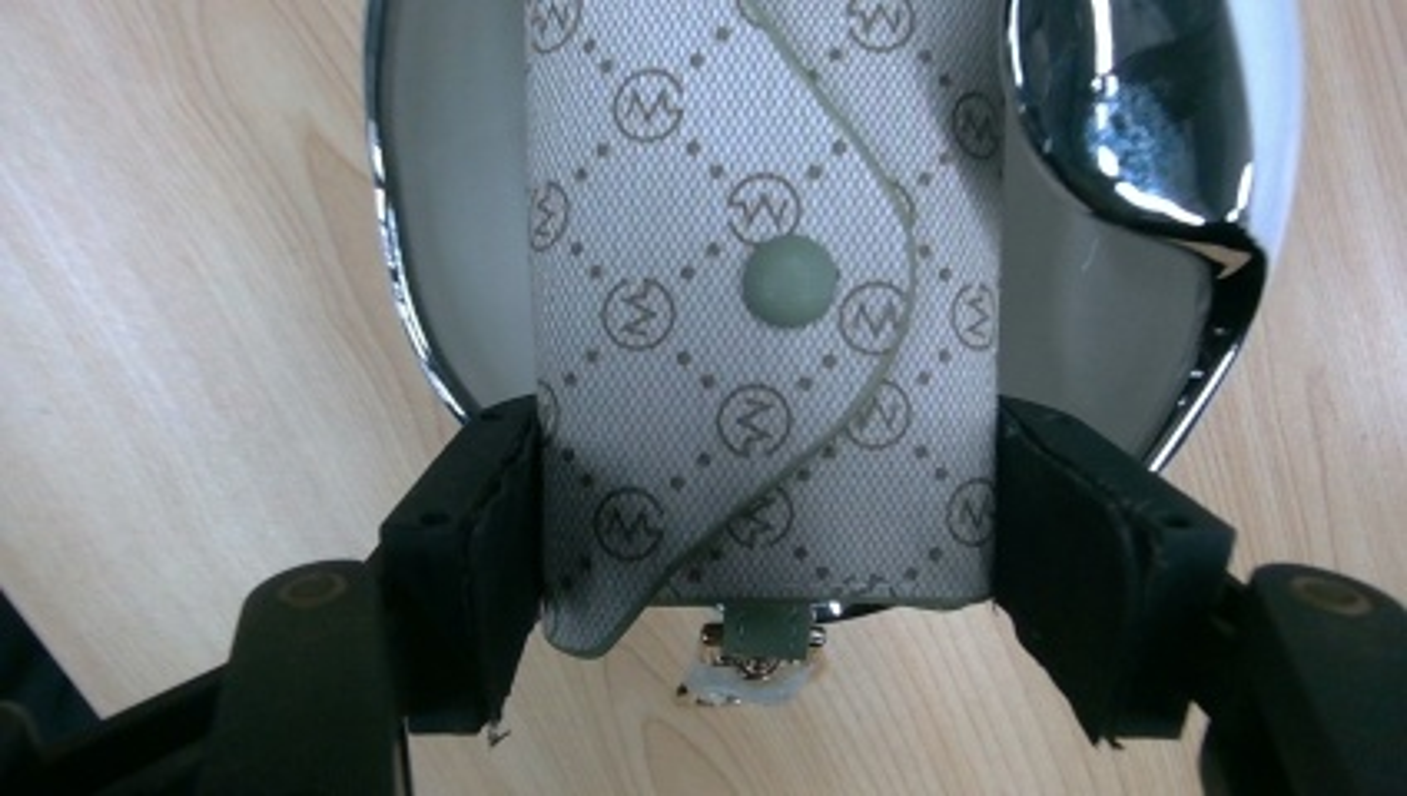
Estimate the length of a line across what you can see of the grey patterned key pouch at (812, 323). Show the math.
Actual size ≈ 5.3 cm
Edges: (537, 328), (995, 321)
Size in the image = √((995 − 537)² + (328 − 321)²) = 458 px
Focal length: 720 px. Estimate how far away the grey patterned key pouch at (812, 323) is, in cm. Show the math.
Distance = focal length × actual size / size in the image = 720 × 5.3 / 458 = 8.3 cm
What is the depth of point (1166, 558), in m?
0.065
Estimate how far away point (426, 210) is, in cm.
11.9
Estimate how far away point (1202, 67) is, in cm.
7.2
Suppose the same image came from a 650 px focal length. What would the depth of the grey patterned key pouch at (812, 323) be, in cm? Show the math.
Distance = focal length × actual size / size in the image = 650 × 5.3 / 458 = 7.5 cm
